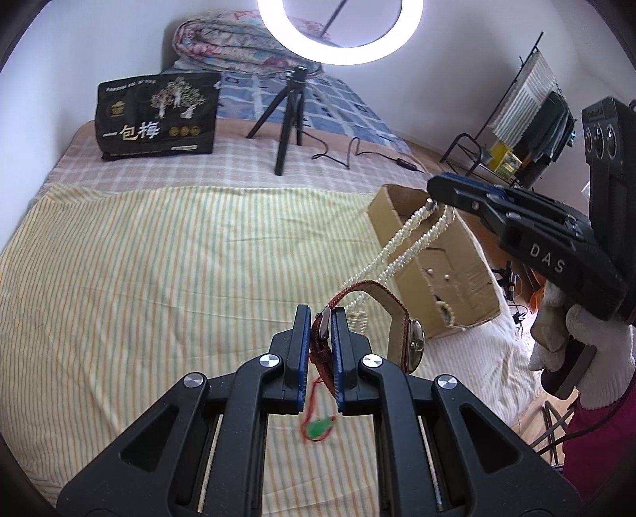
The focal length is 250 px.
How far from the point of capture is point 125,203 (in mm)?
262

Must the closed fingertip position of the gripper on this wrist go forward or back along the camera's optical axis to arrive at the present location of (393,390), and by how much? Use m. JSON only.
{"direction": "back", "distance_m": 0.071}

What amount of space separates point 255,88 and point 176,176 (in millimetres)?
614

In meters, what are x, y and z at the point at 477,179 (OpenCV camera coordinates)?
(1.595, -0.718, 2.006)

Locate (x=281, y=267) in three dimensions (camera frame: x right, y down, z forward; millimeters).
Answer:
(-46, 20, 300)

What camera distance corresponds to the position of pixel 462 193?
0.130m

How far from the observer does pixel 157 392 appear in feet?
0.541

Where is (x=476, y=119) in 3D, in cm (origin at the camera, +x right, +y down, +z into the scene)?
(148.8, -123.6, 170.7)

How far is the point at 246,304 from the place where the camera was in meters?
0.256

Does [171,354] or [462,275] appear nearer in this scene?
[171,354]

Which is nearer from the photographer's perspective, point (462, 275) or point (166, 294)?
point (166, 294)

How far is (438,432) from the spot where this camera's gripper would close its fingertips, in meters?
0.090

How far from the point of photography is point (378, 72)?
1345 millimetres

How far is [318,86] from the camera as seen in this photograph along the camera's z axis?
39.41 inches

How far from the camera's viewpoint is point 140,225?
258 mm

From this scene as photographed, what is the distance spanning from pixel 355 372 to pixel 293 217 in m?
0.302

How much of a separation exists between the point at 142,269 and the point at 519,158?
2.782m

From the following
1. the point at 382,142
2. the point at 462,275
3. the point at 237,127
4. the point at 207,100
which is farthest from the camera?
the point at 382,142

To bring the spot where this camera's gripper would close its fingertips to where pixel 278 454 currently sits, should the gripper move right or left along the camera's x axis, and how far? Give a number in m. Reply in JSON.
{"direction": "left", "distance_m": 0.038}

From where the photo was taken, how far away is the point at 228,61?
76.6 centimetres

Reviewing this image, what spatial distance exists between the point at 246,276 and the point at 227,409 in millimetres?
235

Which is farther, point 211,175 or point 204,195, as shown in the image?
point 211,175

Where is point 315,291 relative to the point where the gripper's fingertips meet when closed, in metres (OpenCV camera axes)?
(-0.004, 0.014, 0.165)

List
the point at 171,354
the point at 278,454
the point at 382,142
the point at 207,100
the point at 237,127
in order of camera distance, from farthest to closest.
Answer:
the point at 382,142, the point at 237,127, the point at 207,100, the point at 171,354, the point at 278,454

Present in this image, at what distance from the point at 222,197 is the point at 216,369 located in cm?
24.0

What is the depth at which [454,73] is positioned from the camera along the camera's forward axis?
133.2cm

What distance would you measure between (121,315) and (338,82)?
4.998ft
